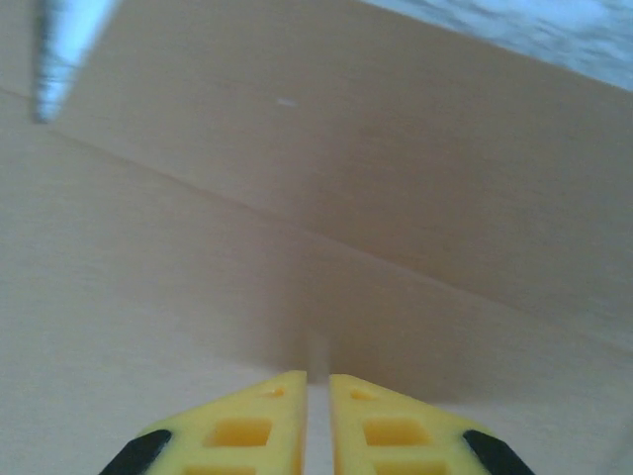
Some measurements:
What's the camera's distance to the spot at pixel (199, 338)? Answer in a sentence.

Seen from the camera, the spot at pixel (199, 338) lies at a depth of 10.8 cm.

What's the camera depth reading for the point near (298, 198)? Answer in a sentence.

The estimated depth of the point near (298, 198) from the camera is 9.7 cm.

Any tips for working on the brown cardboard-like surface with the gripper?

Approach slowly and press lightly so the fingertips don't dent or tear it.

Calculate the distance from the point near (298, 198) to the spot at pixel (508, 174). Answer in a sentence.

The vector from the point near (298, 198) to the spot at pixel (508, 174) has a length of 5.0 cm.

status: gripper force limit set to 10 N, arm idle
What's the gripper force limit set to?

10 N

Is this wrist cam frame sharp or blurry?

Blurry, soft focus overall

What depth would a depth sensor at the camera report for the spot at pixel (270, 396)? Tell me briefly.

The depth of the spot at pixel (270, 396) is 7.8 cm.

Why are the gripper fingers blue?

They're not blue, they're yellow.

